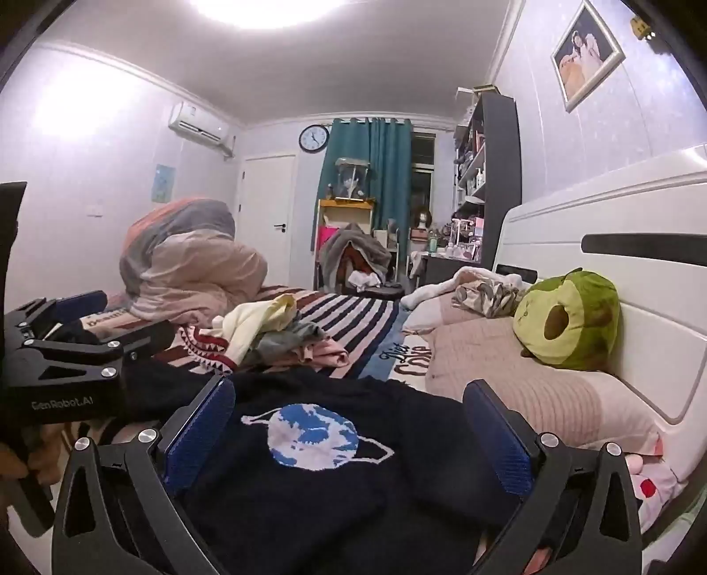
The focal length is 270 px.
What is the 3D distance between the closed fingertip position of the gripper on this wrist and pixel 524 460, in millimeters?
89

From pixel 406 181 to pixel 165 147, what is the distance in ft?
8.909

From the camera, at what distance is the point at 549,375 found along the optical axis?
37.9 centimetres

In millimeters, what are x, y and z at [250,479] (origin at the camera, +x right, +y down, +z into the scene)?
(-117, 216, 265)

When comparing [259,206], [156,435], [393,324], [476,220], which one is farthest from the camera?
[259,206]

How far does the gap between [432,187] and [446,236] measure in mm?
673

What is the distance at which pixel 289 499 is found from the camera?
0.789 ft

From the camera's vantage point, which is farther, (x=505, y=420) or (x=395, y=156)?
(x=395, y=156)

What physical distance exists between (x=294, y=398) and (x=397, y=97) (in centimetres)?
324.6

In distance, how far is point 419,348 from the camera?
31.92 inches

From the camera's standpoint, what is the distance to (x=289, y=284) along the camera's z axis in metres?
3.445

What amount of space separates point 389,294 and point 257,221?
222.7cm

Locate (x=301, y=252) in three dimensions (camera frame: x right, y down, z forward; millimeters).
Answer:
(-565, -614, 3355)

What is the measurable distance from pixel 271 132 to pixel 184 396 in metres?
3.823

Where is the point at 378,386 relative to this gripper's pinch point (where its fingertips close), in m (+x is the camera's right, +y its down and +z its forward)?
(0.064, 0.137, 0.406)

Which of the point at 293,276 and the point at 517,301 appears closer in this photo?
the point at 517,301

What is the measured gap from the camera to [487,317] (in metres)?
0.779

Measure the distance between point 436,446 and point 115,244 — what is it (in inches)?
105.55

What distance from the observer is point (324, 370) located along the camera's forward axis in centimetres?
63.3

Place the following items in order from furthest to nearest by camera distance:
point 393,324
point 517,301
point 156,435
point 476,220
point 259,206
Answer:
point 259,206
point 476,220
point 393,324
point 517,301
point 156,435

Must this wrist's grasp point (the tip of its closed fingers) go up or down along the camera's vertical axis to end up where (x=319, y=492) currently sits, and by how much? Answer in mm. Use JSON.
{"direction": "down", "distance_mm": 182}

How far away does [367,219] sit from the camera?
9.760 ft

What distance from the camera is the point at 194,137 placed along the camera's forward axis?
236.8 cm

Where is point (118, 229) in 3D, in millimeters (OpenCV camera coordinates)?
(-2037, -637, 1723)

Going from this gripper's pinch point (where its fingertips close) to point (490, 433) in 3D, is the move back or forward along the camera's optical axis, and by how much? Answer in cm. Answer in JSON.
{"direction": "back", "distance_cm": 4.8}

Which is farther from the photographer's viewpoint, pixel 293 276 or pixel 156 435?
pixel 293 276

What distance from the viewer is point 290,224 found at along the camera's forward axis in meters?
3.335
